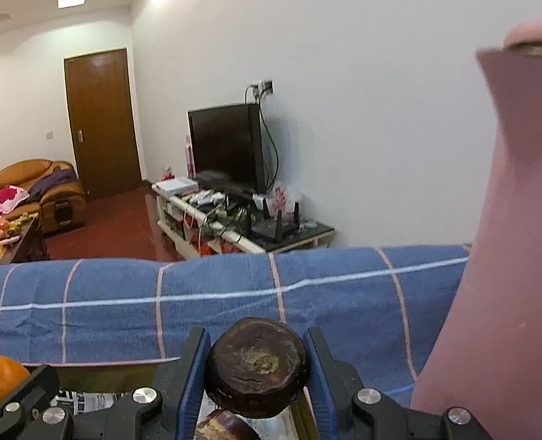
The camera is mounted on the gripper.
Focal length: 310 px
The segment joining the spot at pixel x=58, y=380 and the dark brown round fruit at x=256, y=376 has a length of 115 millimetres.
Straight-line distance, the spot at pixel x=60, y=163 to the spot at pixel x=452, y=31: 3909 millimetres.
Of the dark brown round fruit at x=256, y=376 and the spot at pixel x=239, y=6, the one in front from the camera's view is the dark brown round fruit at x=256, y=376.
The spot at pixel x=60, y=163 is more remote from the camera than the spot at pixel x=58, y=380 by 2994 millimetres.
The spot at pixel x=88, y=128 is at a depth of 3547 millimetres.
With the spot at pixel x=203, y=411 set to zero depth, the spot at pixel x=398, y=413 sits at -106 millimetres.
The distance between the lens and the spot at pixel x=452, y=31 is 677 millimetres.
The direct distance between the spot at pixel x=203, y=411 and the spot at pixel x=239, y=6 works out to 1901 millimetres.
